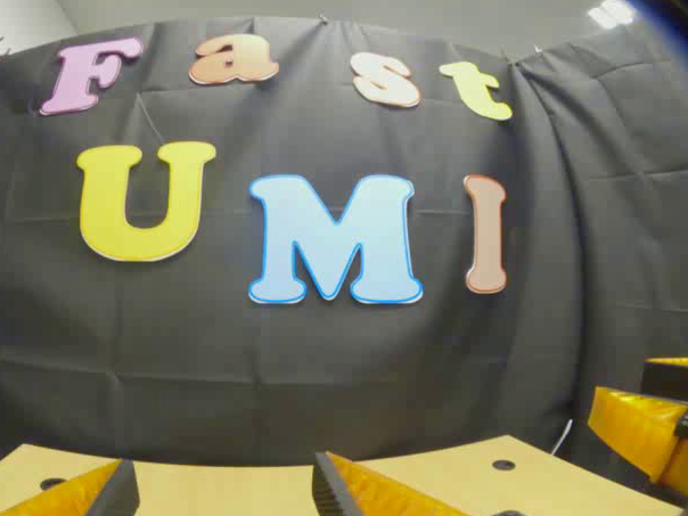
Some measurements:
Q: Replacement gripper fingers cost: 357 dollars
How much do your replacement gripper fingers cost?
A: The replacement gripper fingers cost 357 dollars.
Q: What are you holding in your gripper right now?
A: Nothing that I can see.
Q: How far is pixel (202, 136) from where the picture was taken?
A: Around 89.8 cm.
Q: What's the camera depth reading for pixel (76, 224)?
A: Around 74.2 cm.
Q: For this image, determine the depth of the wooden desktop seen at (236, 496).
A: Around 50.2 cm.
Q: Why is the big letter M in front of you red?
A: The letter M isn't red; it is light blue with a darker blue edge.
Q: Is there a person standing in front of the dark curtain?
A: No, there is nobody in front of the curtain.
